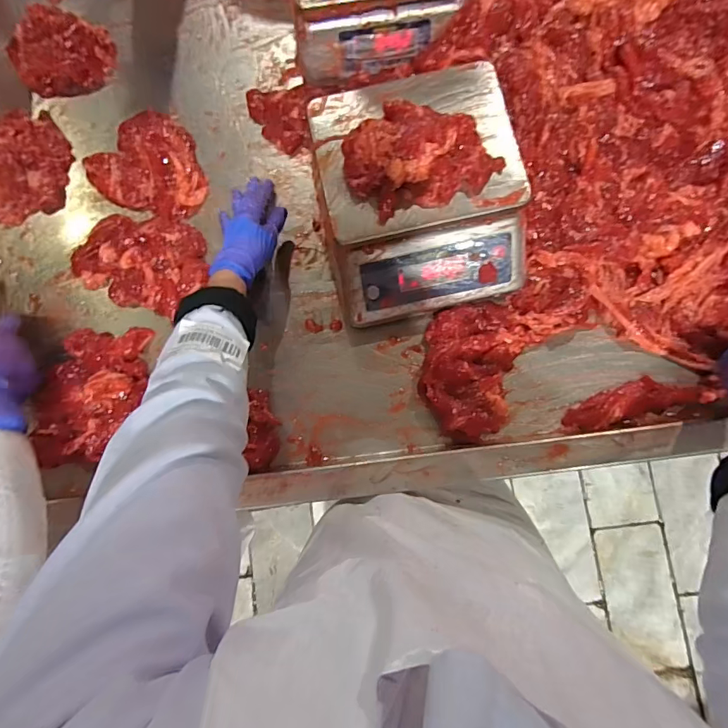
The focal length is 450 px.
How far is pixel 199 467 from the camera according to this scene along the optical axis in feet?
0.976

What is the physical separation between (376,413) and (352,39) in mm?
490

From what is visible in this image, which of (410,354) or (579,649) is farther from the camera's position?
(410,354)

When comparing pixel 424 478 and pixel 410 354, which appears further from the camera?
pixel 410 354

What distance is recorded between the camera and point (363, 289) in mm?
542

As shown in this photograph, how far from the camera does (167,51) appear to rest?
67.9 cm

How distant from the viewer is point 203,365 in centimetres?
37.8

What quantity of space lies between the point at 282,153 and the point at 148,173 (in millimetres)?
187

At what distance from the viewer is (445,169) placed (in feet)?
1.593

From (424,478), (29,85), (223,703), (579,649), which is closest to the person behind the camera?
(223,703)

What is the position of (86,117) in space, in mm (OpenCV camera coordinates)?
(-410, -363, 658)

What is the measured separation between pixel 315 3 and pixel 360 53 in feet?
0.272

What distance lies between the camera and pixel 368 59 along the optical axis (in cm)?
61.4

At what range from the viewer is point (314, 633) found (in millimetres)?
213

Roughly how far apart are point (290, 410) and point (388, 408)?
12.6cm

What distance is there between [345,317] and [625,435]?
14.14 inches

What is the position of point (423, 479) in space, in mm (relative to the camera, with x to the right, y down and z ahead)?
(69, 135, 519)

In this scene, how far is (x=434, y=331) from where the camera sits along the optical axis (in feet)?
1.871

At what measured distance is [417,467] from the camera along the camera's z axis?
1.708 feet

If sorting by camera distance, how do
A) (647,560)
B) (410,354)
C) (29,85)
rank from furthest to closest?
(647,560) > (29,85) > (410,354)

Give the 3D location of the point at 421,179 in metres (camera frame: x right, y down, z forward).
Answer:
(0.061, -0.197, 0.486)

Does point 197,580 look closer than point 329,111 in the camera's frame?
Yes

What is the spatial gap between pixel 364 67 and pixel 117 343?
0.498 m
